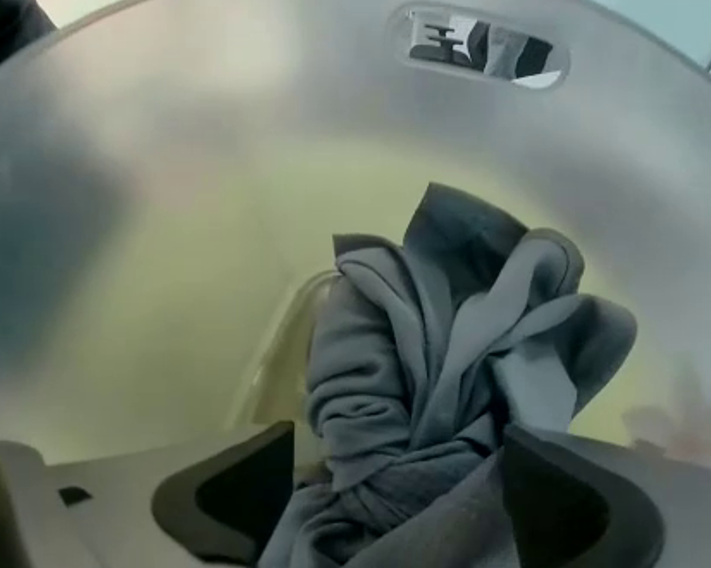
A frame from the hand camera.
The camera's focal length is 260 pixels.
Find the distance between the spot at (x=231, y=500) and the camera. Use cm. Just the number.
5.0

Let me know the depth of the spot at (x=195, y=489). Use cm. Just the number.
4.1

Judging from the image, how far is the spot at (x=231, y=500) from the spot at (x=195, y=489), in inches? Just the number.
0.6

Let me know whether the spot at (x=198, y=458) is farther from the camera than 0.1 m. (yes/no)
no

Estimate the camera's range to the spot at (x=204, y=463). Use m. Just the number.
0.050

